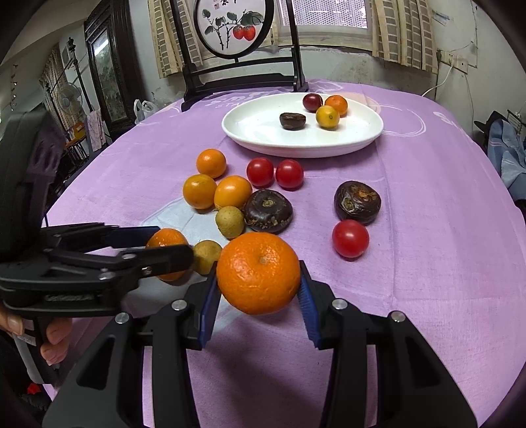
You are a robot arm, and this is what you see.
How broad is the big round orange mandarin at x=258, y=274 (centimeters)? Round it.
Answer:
4 cm.
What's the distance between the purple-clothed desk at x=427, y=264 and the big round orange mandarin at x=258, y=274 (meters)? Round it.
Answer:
0.14 m.
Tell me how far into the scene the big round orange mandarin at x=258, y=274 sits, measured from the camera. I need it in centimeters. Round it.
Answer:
9 cm.
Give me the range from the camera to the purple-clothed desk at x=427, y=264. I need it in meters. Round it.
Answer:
0.12 m.
